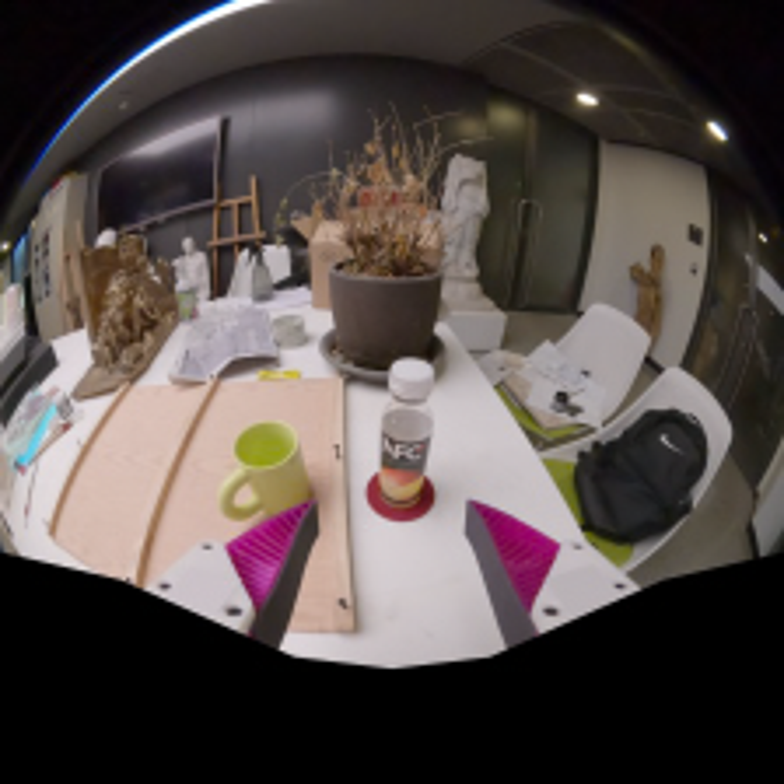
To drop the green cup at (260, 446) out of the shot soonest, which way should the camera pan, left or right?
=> Right.
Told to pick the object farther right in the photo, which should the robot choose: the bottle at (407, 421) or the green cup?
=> The bottle.
